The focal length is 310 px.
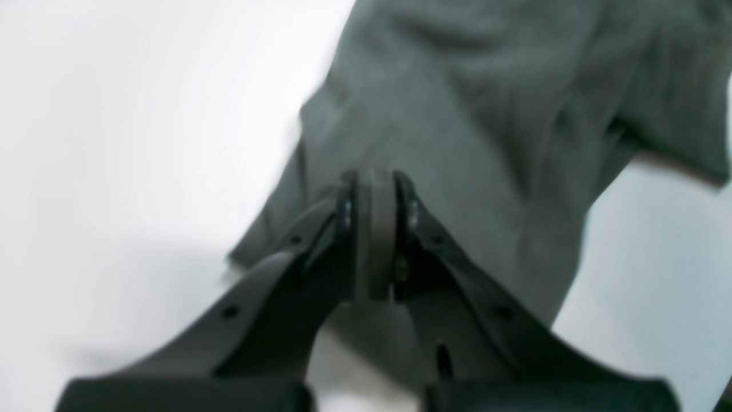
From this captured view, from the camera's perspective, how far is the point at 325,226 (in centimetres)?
9.1

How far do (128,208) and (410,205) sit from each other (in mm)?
185

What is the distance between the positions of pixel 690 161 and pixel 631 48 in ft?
0.22

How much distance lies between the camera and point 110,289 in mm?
182

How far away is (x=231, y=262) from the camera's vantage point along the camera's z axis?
0.17m

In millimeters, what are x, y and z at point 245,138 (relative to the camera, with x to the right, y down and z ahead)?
(-75, -42, 185)

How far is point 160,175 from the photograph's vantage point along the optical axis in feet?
0.62

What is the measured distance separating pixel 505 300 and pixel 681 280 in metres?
0.15

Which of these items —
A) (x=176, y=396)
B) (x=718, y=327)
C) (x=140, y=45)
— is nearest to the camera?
(x=176, y=396)

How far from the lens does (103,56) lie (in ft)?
0.67

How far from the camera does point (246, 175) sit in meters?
0.18

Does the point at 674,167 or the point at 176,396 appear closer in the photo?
the point at 176,396

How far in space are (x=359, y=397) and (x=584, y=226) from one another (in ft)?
0.48

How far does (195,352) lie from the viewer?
5.1 centimetres

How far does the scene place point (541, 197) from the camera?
16.1cm

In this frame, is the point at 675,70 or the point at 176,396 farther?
the point at 675,70

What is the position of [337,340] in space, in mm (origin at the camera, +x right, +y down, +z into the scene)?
(-19, 72, 170)

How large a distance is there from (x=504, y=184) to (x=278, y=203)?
0.12m

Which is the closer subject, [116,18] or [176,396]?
[176,396]

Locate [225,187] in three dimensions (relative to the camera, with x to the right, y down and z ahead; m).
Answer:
(-0.086, -0.013, 0.182)

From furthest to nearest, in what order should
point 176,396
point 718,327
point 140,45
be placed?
point 140,45
point 718,327
point 176,396

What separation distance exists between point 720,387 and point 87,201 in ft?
1.17

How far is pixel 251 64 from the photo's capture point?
192 mm
